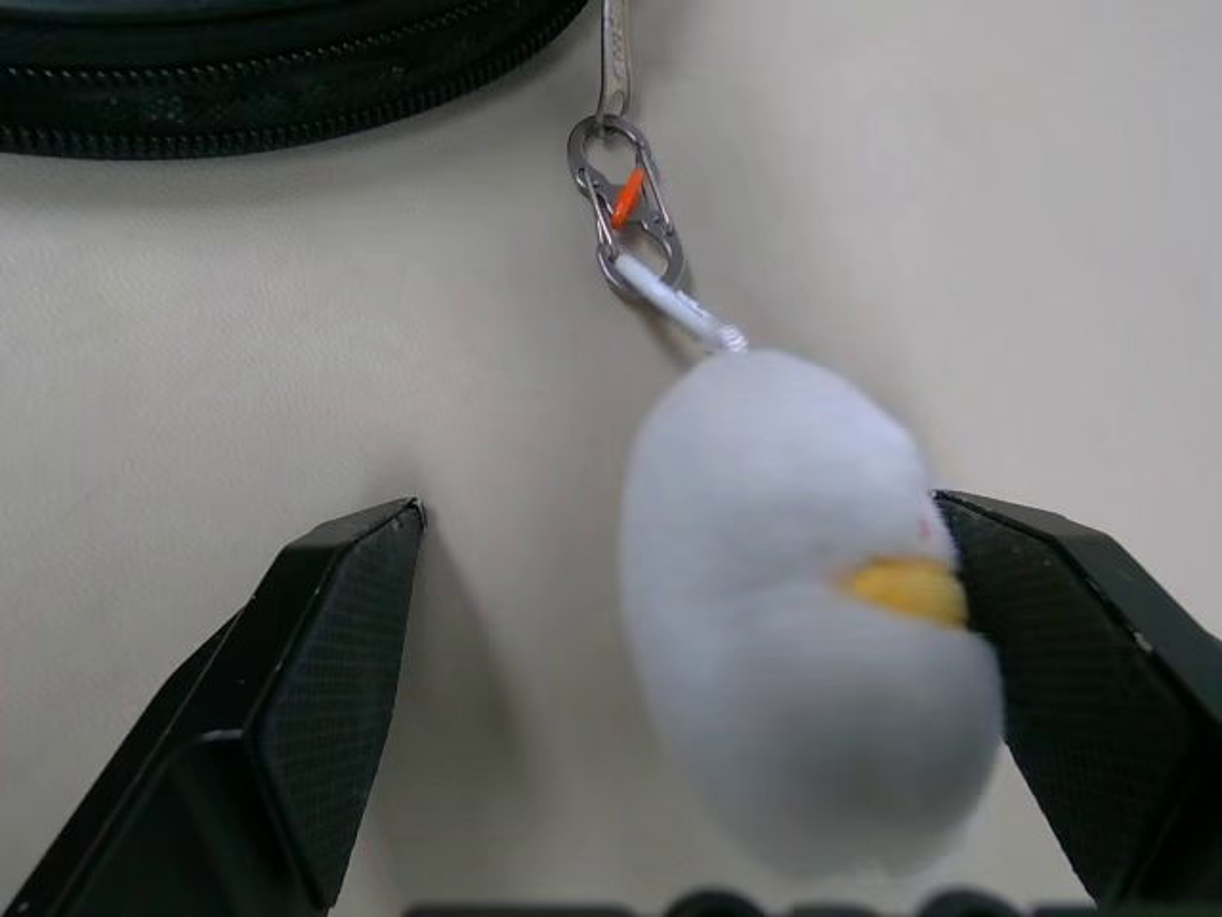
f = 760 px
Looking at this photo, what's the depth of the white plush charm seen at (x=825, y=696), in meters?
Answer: About 0.073 m.
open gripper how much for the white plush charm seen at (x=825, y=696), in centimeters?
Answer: I'd say 3.8 cm.
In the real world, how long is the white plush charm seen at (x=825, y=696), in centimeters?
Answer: Around 5.9 cm long.
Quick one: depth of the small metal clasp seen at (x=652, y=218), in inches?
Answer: Roughly 4.6 in from the viewpoint.
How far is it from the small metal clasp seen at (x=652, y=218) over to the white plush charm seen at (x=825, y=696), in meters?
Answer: They're about 0.076 m apart.
